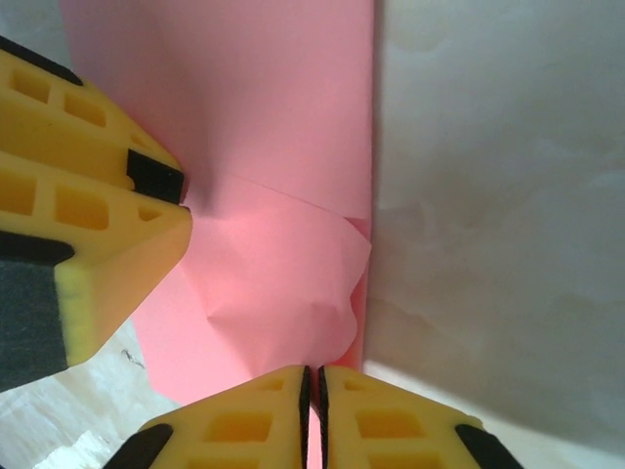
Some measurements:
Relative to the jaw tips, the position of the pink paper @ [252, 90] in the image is higher.
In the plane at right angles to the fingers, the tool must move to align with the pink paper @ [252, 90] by 1.5 cm left and 6.5 cm up.
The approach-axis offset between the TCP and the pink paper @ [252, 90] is 2.8 cm.
